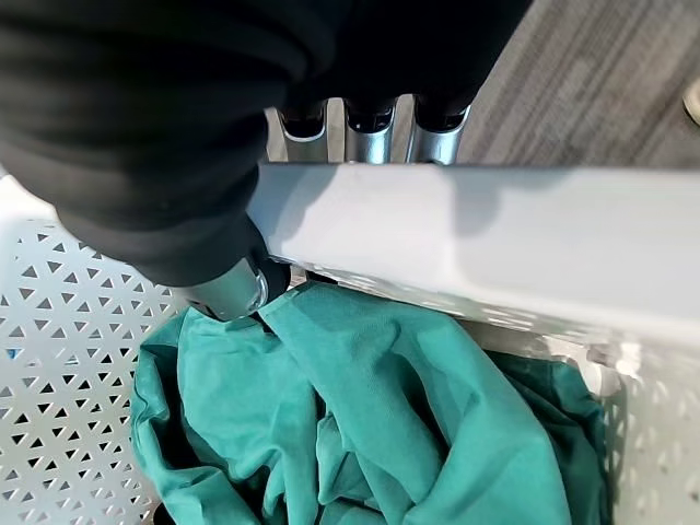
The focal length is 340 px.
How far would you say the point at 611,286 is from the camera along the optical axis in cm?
6.0

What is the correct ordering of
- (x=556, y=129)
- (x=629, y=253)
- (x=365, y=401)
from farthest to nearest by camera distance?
(x=556, y=129) > (x=365, y=401) > (x=629, y=253)

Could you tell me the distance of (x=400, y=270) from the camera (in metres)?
0.079

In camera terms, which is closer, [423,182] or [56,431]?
[423,182]

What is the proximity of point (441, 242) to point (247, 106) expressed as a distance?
46mm

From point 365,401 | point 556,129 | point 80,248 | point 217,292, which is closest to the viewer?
point 217,292

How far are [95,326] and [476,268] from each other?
200 millimetres

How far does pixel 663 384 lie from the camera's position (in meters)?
0.103

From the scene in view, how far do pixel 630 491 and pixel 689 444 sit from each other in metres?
0.042

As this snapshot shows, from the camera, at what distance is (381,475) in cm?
12.6

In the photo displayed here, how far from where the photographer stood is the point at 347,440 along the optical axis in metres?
0.126

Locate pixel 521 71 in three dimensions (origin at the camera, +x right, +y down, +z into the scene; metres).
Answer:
(0.345, -0.379, 0.636)

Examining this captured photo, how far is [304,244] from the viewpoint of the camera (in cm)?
9.0

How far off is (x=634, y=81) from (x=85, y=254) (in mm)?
776

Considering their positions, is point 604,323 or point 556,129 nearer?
point 604,323

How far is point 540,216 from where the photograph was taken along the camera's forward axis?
6.5cm

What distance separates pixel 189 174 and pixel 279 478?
0.488 feet

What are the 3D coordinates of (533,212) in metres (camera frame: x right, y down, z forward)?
(0.038, -0.012, 0.066)

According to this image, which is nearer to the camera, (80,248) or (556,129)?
(80,248)

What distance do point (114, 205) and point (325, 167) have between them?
48 mm

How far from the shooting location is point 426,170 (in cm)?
7.5

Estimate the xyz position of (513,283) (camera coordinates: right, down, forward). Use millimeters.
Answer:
(36, 1, 69)

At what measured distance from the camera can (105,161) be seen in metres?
0.048
